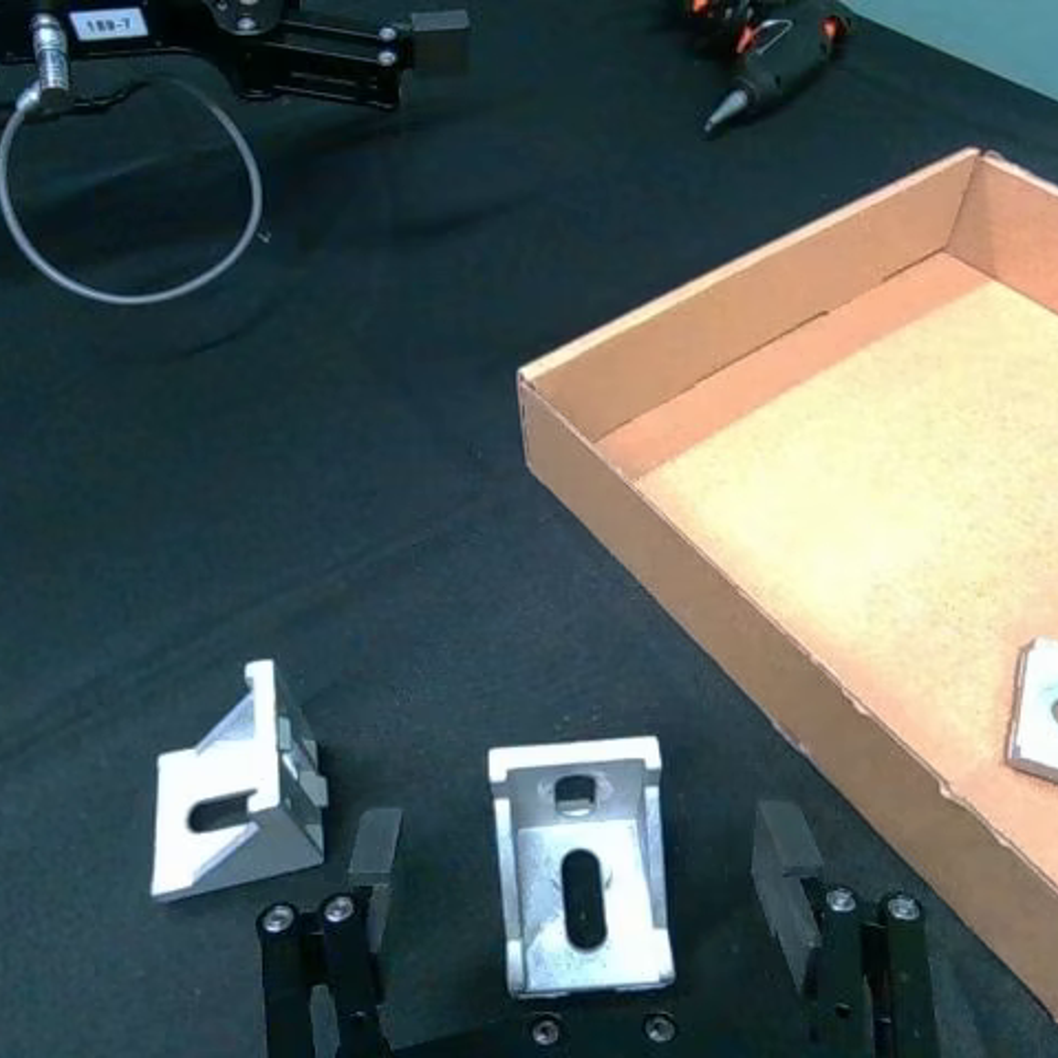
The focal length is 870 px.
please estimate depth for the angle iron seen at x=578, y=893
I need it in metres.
0.192 metres
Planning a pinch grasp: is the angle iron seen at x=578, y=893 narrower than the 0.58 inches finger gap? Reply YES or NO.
NO
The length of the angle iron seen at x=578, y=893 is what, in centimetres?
5.4 centimetres
